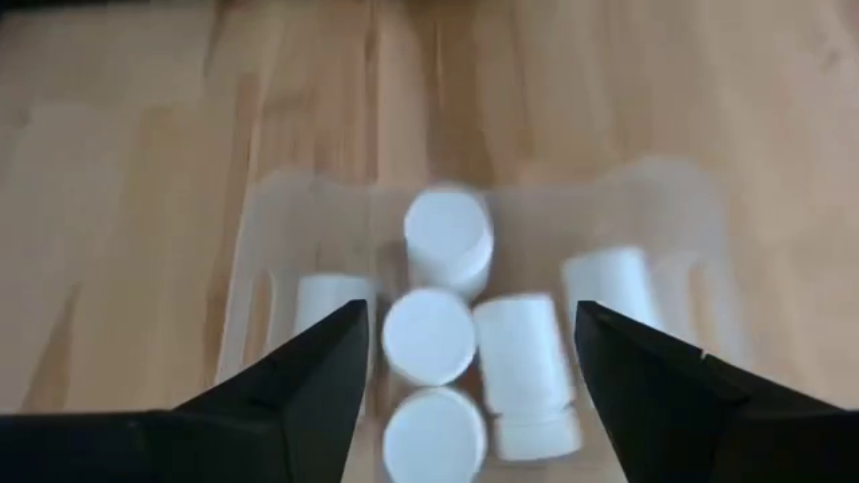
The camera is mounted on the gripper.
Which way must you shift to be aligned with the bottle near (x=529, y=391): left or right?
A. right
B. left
A
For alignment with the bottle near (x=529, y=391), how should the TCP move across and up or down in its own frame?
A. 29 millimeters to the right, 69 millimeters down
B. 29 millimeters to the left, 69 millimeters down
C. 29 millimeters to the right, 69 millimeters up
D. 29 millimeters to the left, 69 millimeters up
A
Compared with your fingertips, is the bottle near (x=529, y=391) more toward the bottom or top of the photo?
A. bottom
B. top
A
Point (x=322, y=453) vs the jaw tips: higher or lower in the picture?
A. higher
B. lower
B
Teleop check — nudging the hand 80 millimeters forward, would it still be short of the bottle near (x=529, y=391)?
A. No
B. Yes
A
